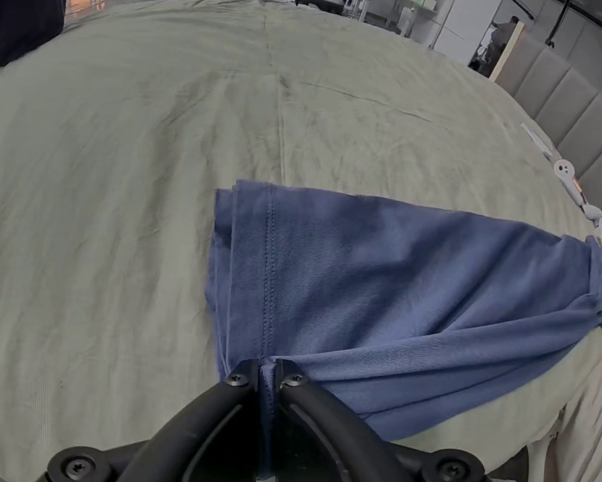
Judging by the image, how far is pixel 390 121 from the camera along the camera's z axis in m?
0.271

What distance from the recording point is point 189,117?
0.193m

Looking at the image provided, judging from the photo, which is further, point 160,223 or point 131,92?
point 131,92

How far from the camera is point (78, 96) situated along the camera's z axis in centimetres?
18.7

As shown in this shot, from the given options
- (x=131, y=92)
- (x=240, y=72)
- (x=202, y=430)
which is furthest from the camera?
(x=240, y=72)

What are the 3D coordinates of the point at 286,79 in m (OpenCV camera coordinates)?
(-0.011, -0.187, 0.266)

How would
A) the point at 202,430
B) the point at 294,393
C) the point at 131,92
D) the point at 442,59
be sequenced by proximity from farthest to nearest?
the point at 442,59 > the point at 131,92 > the point at 294,393 > the point at 202,430

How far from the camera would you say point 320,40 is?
0.414 m

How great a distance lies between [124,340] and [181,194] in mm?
97

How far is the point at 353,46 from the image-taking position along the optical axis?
1.448 ft

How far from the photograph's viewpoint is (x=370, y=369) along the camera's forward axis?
0.392ft

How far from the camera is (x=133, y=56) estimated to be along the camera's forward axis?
0.252m

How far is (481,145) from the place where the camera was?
33.9 cm

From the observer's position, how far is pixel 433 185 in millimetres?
226

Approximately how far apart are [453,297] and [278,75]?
285 millimetres

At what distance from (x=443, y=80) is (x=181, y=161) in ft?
2.118

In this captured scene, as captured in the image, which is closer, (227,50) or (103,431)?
(103,431)

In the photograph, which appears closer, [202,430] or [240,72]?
[202,430]

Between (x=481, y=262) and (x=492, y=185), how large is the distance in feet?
0.630

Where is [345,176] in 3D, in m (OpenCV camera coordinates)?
(0.035, -0.050, 0.198)

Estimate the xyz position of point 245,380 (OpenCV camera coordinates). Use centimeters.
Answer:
(-1.9, 5.0, 8.4)

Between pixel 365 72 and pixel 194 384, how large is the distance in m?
0.444

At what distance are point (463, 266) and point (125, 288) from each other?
0.682 feet
